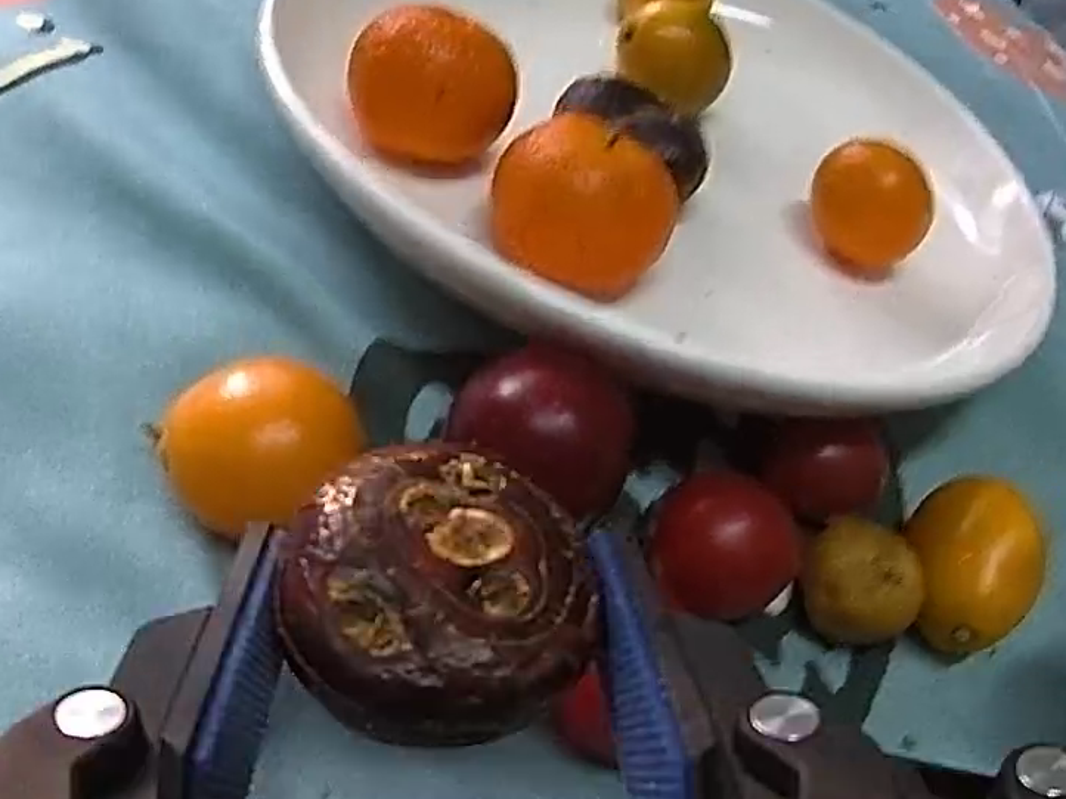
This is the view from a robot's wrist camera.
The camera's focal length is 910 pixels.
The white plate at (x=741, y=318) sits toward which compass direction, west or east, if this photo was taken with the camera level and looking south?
west
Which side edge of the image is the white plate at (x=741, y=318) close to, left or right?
right
